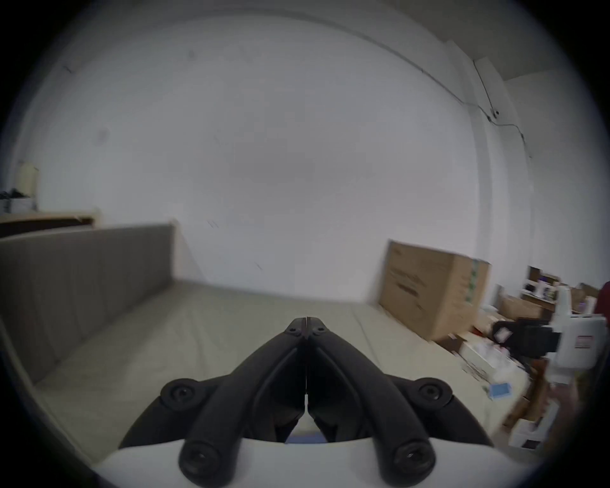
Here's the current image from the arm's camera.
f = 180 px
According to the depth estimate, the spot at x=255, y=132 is one hundred two centimetres from the camera.
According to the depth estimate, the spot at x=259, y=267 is one hundred thirteen centimetres from the camera.
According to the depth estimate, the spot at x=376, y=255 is one hundred twenty-eight centimetres from the camera.
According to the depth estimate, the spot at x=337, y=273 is one hundred twenty-four centimetres from the camera.
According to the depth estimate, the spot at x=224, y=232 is one hundred seven centimetres from the camera.
